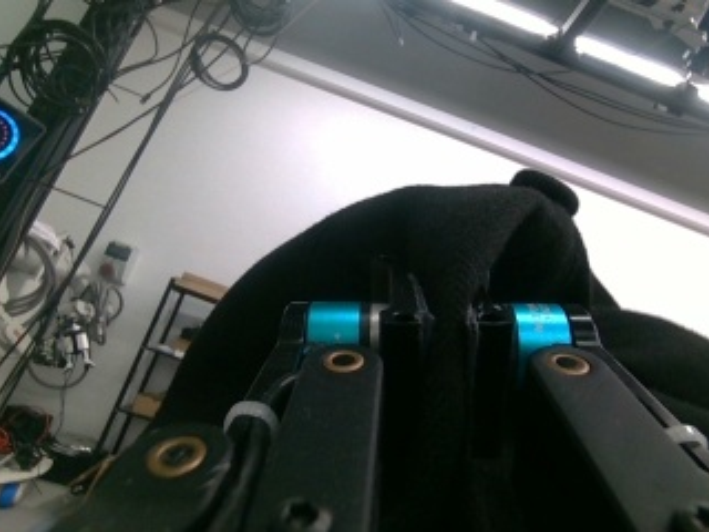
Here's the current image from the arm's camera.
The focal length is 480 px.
Query: What's the additional depth of the surface at (670, 142) compared with the surface at (29, 171)? (Unit: meters) Number only.
Result: 2.54
Query: How far does the camera sit from the surface at (614, 169)? (Unit: meters) Number only.
Result: 3.49
Query: What distance is the surface at (355, 393) from the camera at? (Unit: meters) Number only.
Result: 0.07
Query: What's the depth of the surface at (696, 58) in this frame? (Unit: meters) Number only.
Result: 1.35
Query: Camera distance of the surface at (439, 123)? (Unit: meters) Number only.
Result: 3.49
Query: Can you tell how far the surface at (136, 244) is from the camera? (Unit: meters) Number only.
Result: 3.25
Query: distance the surface at (355, 393) and the surface at (439, 123)
(Unit: meters) Number only.
Result: 3.64
Query: How much is the distance from the surface at (136, 244) to the surface at (29, 171)? (Unit: meters) Number only.
Result: 2.39
